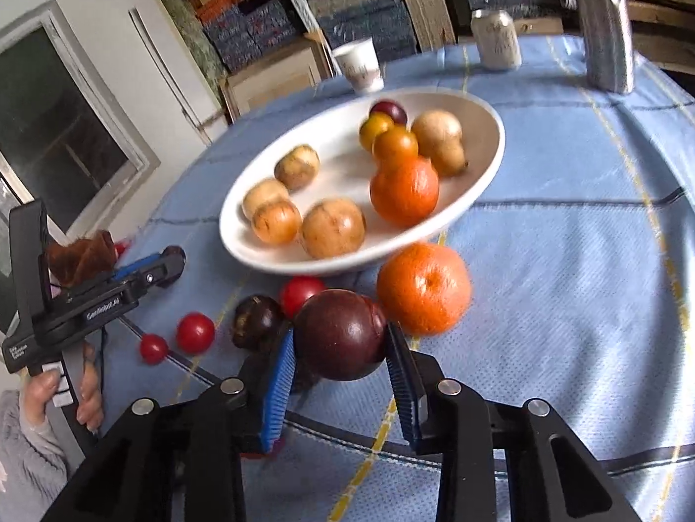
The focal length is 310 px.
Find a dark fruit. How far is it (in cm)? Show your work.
Position in the image: (339, 327)
Endpoints: (339, 289), (339, 380)
Span in the image = 380 - 289 = 91 px
Actual span ≈ 3.6 cm
Depth = focal length · actual span / span in the image = 310 · 3.6 / 91 = 12.3 cm
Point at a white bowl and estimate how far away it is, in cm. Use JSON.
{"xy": [347, 170], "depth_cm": 28.6}
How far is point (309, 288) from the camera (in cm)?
17.5
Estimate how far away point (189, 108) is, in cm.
131.7
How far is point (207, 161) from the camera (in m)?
0.549
